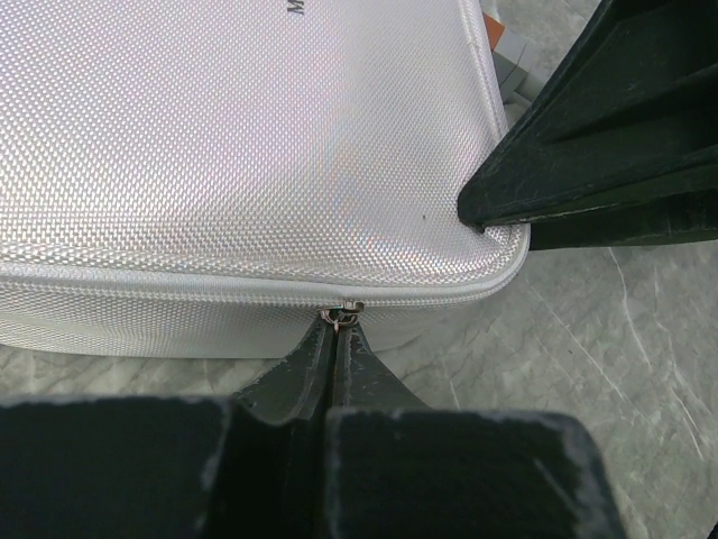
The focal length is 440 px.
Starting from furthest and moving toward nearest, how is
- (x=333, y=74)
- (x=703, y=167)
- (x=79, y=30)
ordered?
1. (x=333, y=74)
2. (x=79, y=30)
3. (x=703, y=167)

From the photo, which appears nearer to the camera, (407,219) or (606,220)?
(407,219)

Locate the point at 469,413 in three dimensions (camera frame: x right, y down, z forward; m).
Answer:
(0.009, 0.011, 0.034)

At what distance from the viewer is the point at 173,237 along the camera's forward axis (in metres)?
0.115

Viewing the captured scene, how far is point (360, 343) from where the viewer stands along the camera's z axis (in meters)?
0.114

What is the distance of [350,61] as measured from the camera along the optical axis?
15.7 cm

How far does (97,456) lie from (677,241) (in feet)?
0.628

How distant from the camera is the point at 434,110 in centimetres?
16.3

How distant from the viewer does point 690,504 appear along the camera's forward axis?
0.239 metres

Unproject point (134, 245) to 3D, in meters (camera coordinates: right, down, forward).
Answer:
(-0.057, -0.007, 0.112)

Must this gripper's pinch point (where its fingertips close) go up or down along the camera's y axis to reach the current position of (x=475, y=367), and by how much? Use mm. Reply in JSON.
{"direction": "down", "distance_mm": 32}

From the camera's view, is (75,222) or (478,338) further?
(478,338)

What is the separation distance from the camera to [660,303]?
295 mm

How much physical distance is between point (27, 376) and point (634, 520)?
0.290 m

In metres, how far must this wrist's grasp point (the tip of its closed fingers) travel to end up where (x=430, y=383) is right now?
0.089

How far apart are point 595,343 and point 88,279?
0.868 ft

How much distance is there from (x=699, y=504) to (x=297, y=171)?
283 millimetres

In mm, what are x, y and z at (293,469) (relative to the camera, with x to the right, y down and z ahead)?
(-8, 23, 52)

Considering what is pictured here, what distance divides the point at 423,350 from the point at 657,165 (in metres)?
0.138

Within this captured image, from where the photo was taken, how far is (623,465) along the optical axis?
236 millimetres

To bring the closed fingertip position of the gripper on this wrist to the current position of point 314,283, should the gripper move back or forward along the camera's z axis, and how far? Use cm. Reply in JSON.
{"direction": "back", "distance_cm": 2.6}

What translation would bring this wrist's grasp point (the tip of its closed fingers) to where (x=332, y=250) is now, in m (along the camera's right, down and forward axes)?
(-0.001, -0.024, -0.022)

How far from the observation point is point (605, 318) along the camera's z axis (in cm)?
27.4

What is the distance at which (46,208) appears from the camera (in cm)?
10.8

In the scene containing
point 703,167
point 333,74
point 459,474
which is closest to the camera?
point 459,474

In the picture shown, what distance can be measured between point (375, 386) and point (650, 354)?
263 mm
